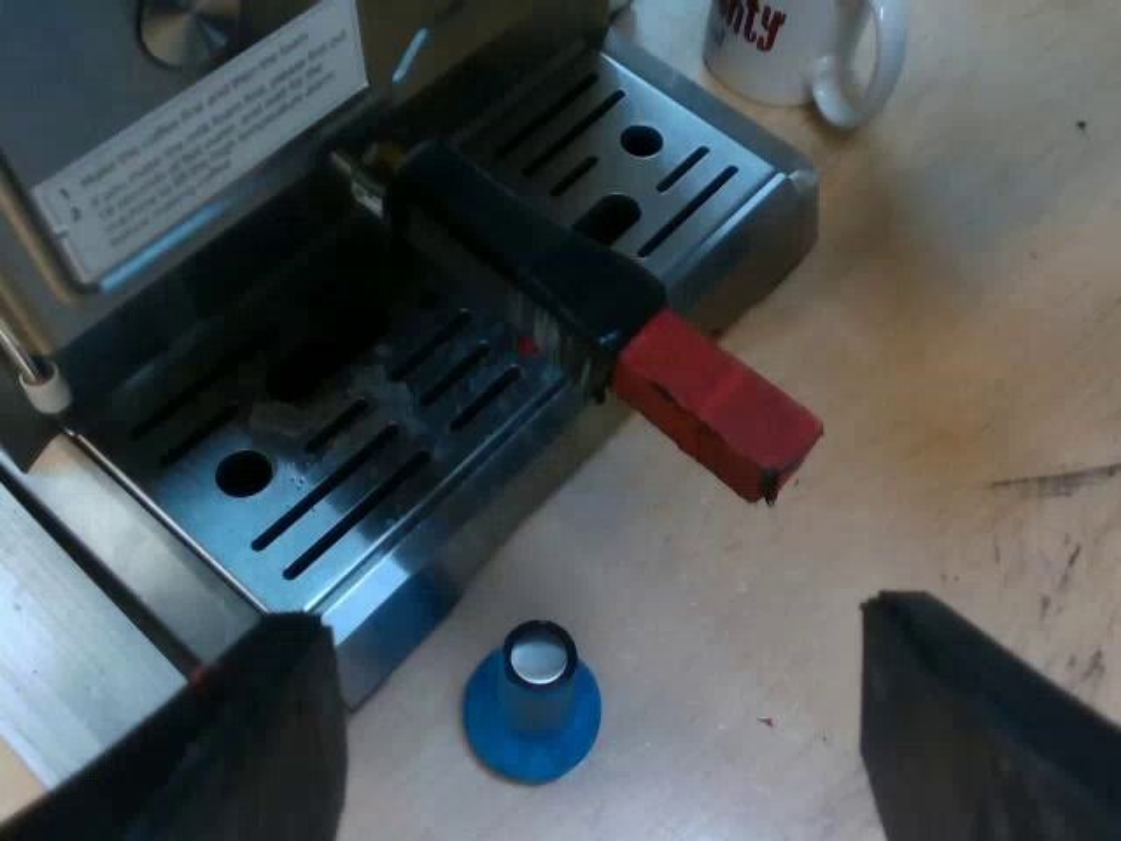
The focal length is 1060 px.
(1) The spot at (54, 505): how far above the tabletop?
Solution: It's 53 millimetres up.
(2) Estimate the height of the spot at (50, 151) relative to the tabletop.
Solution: Its height is 267 millimetres.
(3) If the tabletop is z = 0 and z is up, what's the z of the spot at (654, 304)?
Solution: It's 198 millimetres up.
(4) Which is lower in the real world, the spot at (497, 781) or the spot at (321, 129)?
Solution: The spot at (497, 781) is lower.
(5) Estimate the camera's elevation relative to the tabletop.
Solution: The camera is at 397 millimetres.
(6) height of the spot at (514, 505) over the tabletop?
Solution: It's 35 millimetres up.
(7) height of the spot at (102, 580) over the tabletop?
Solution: Its height is 47 millimetres.
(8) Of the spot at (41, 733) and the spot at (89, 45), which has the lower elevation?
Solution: It's the spot at (41, 733).
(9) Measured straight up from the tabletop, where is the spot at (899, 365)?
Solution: Its height is 0 millimetres.
